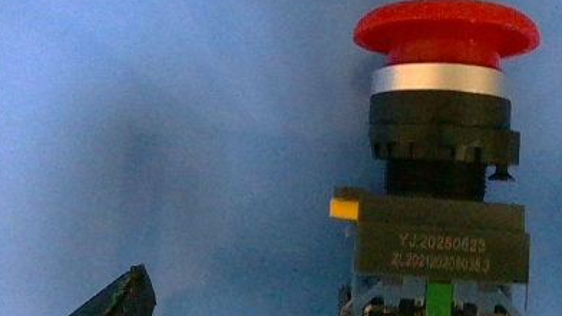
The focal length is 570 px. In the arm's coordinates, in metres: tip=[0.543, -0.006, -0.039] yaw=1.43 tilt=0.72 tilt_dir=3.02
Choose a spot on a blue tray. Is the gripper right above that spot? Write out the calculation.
Blue tray: pixel (79, 89)
Spot straight below the gripper: (373, 275)
Gap right in the image ≈ -0.069 m
Gap up in the image ≈ 0.042 m
Image right, in the arm's axes = (cos(yaw), sin(yaw)) = (cos(1.43), sin(1.43)) = (0.140, 0.990)
Image up, in the arm's axes = (-sin(yaw), cos(yaw)) = (-0.990, 0.140)
Move = gap right · image right + gap up · image up = -0.069 · (0.140, 0.990) + 0.042 · (-0.990, 0.140) = (-0.051, -0.062) m
New position = tip + move = (0.543, -0.006) + (-0.051, -0.062) = (0.492, -0.068) m
Length of the move = √((-0.051)² + (-0.062)²) = 0.080 m
Lined up (within 0.02 m)? 0.080 ≥ 0.02, so no
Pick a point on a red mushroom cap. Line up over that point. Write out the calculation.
Red mushroom cap: pixel (445, 30)
Spot straight below the gripper: (373, 275)
Gap right in the image ≈ 0.013 m
Gap up in the image ≈ 0.043 m
Image right, in the arm's axes = (cos(yaw), sin(yaw)) = (cos(1.43), sin(1.43)) = (0.140, 0.990)
Image up, in the arm's axes = (-sin(yaw), cos(yaw)) = (-0.990, 0.140)
Move = gap right · image right + gap up · image up = 0.013 · (0.140, 0.990) + 0.043 · (-0.990, 0.140) = (-0.041, 0.019) m
New position = tip + move = (0.543, -0.006) + (-0.041, 0.019) = (0.502, 0.013) m
Length of the move = √((-0.041)² + 0.019²) = 0.045 m
Lined up already (within 0.02 m)? 0.045 ≥ 0.02, so no
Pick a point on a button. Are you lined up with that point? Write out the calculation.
Button: pixel (439, 219)
Spot straight below the gripper: (373, 275)
Gap right in the image ≈ 0.012 m
Gap up in the image ≈ 0.010 m
Image right, in the arm's axes = (cos(yaw), sin(yaw)) = (cos(1.43), sin(1.43)) = (0.140, 0.990)
Image up, in the arm's axes = (-sin(yaw), cos(yaw)) = (-0.990, 0.140)
Move = gap right · image right + gap up · image up = 0.012 · (0.140, 0.990) + 0.010 · (-0.990, 0.140) = (-0.008, 0.013) m
New position = tip + move = (0.543, -0.006) + (-0.008, 0.013) = (0.535, 0.007) m
Length of the move = √((-0.008)² + 0.013²) = 0.015 m
Lined up (within 0.02 m)? 0.015 < 0.02, so yes
